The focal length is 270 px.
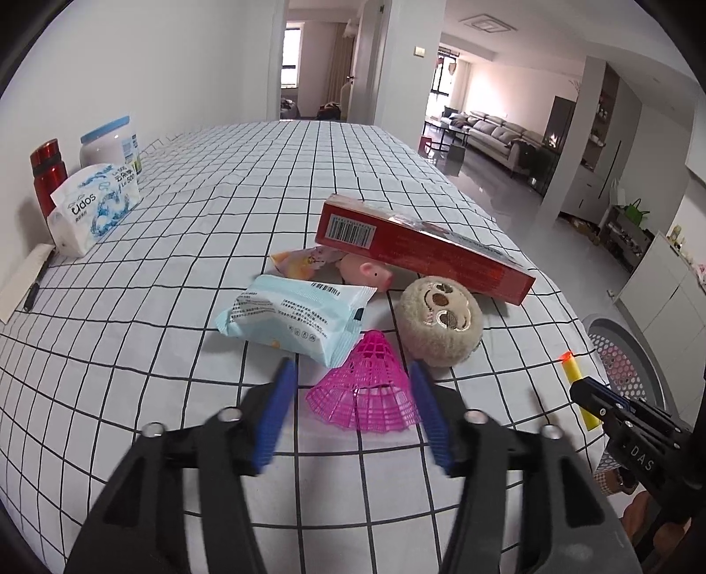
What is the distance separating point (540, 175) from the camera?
3.259m

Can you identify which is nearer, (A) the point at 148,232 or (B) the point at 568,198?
(A) the point at 148,232

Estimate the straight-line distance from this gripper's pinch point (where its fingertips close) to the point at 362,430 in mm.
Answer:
57

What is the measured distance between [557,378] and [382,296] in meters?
0.190

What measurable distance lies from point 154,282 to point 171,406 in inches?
5.59

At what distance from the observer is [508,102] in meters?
3.692

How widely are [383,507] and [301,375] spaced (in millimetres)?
105

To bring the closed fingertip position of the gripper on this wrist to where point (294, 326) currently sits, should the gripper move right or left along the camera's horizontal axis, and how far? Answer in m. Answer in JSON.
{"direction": "left", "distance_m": 0.036}

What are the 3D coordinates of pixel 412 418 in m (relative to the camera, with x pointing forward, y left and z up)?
(0.164, -0.040, -0.082)

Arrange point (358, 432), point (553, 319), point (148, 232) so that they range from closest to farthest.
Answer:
point (358, 432), point (553, 319), point (148, 232)

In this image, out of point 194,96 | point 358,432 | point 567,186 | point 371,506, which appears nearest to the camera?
point 371,506

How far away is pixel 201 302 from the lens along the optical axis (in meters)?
0.213

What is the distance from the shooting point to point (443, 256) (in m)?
0.218

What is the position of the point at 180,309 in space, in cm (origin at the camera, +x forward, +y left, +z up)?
(20.4, 15.2, -1.2)

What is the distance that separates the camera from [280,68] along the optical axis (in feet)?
5.030

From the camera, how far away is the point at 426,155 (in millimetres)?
3480

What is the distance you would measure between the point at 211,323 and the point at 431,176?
0.508 metres

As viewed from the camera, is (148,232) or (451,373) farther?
(148,232)

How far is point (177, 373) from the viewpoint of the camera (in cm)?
16.3

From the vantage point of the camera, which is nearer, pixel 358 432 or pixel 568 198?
pixel 358 432

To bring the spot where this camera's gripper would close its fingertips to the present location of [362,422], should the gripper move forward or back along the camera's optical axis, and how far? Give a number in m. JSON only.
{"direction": "forward", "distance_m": 0.029}

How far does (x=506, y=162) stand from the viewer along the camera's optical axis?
356.3 cm

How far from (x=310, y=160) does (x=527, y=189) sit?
4.253 m

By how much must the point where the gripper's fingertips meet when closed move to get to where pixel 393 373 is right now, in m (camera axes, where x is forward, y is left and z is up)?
(0.053, -0.029, -0.020)

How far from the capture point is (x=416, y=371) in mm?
106

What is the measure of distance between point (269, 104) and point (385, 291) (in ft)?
7.077

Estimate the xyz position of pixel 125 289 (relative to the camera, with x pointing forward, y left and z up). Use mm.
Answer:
(209, 239, 7)
